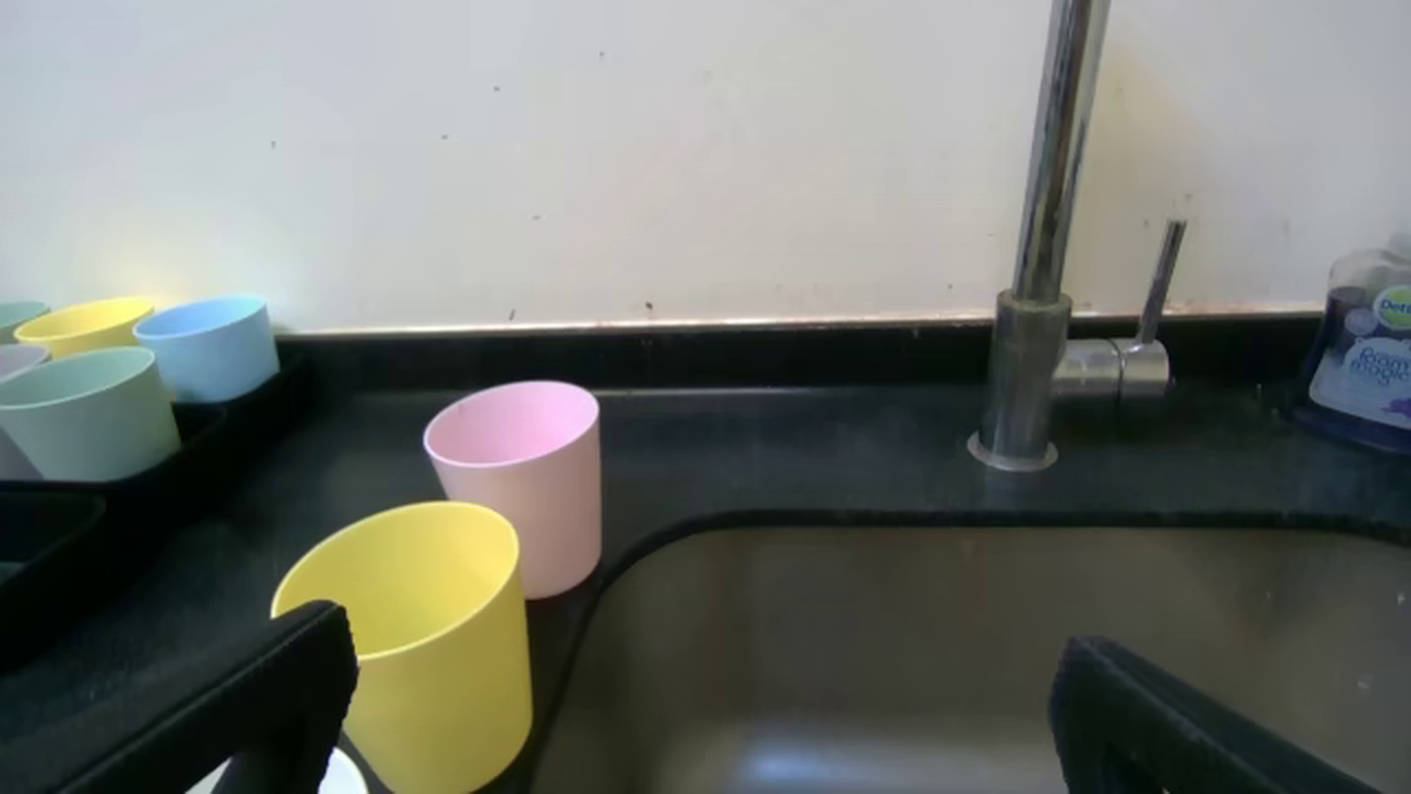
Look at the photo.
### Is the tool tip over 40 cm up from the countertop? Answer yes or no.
No

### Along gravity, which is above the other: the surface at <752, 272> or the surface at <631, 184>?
The surface at <631, 184>

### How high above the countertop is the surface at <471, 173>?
Roughly 15.3 cm

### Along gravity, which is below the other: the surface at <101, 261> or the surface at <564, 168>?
The surface at <101, 261>

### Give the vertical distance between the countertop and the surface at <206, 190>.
Roughly 15.3 cm

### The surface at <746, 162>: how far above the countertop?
Roughly 15.1 cm

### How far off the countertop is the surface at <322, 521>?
Roughly 0.0 cm

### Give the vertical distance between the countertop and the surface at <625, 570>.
Roughly 0.0 cm

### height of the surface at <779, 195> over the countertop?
Roughly 12.9 cm

